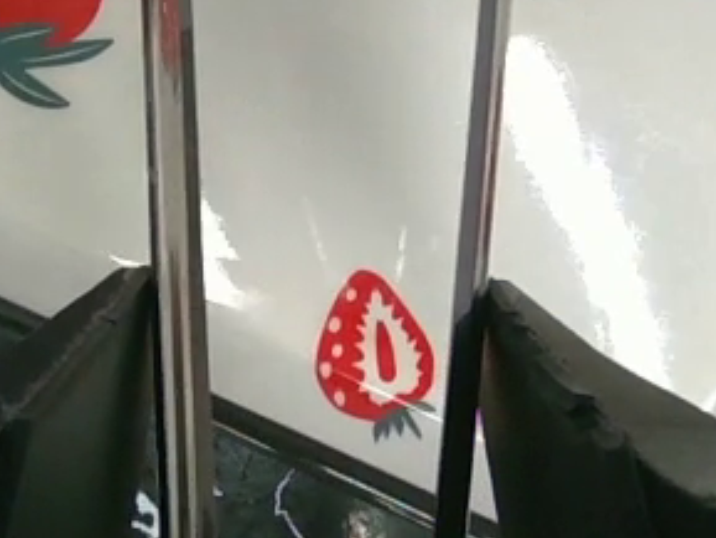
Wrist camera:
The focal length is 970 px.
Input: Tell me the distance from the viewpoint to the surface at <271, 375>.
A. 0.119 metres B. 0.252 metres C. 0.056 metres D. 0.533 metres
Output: B
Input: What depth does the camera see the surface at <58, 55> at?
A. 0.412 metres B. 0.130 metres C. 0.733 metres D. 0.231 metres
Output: D
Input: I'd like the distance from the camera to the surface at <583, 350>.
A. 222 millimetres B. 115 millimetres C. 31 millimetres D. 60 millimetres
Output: B
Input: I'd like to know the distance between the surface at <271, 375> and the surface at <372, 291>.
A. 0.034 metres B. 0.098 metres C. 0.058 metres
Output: A
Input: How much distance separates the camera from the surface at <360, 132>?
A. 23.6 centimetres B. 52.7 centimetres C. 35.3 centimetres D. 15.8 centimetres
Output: A
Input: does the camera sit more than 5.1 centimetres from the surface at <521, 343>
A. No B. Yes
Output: B
